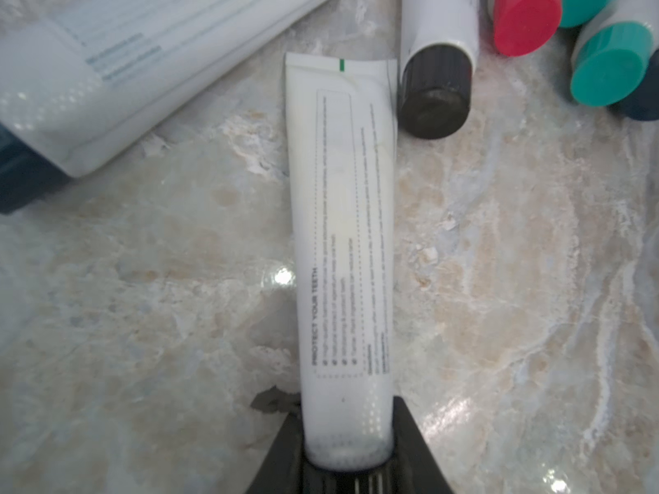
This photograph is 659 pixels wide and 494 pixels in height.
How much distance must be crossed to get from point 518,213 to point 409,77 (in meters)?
0.075

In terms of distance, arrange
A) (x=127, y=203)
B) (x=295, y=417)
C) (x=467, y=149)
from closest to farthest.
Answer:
(x=295, y=417), (x=127, y=203), (x=467, y=149)

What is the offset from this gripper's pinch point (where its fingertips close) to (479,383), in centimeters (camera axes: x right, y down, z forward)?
(5.2, 0.0, 1.1)

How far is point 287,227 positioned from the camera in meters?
0.107

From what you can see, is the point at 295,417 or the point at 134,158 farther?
the point at 134,158

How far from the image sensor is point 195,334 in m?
0.098

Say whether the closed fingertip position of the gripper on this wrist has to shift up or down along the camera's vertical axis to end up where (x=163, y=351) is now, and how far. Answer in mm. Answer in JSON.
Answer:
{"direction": "up", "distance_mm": 18}

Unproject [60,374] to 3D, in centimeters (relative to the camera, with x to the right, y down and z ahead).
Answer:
(-8.2, 3.7, 9.2)

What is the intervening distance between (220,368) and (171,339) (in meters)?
0.018

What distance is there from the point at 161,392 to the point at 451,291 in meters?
0.109

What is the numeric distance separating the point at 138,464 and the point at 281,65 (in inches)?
5.59

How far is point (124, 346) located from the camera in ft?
0.312

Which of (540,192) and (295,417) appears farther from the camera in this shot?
(540,192)

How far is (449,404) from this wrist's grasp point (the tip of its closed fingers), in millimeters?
40

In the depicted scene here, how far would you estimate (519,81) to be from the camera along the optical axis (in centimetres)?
13.3

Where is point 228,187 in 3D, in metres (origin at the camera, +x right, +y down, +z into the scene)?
(-0.037, -0.021, 0.107)

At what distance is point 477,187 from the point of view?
12.0cm

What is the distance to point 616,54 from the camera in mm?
114

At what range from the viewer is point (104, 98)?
8.7cm

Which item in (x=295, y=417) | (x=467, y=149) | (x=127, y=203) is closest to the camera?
(x=295, y=417)

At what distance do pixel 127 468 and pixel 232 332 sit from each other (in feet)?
0.152

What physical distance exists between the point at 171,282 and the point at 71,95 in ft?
0.184

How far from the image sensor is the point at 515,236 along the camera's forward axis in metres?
0.119

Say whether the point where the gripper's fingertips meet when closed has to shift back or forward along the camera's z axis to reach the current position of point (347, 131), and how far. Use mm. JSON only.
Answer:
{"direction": "forward", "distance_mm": 18}

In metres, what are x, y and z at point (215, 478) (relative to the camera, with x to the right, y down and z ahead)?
(-0.036, 0.069, 0.092)

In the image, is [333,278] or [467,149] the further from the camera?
[467,149]

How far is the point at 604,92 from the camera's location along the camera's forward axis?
0.125 meters
